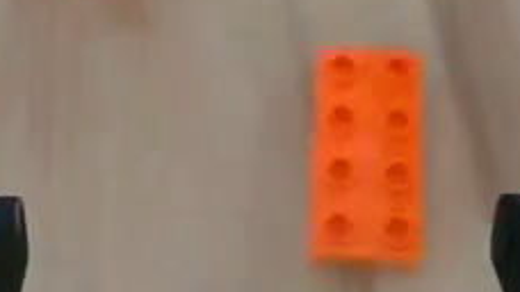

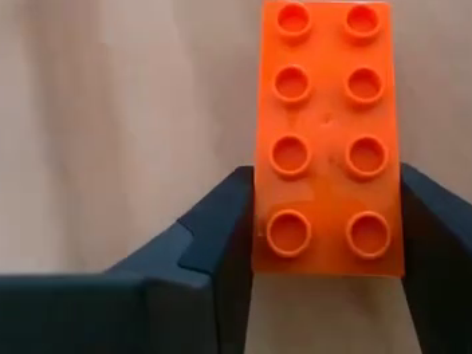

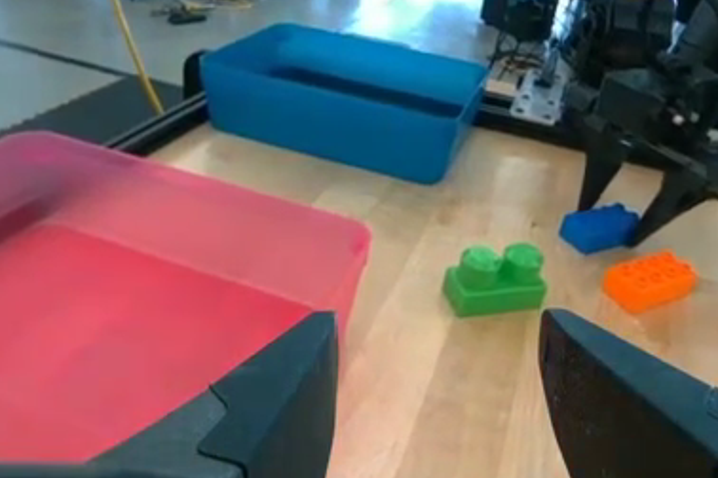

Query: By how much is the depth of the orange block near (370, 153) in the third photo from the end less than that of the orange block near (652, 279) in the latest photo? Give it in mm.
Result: 224 millimeters.
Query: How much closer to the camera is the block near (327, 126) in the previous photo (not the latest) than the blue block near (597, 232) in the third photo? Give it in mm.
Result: 395 millimeters.
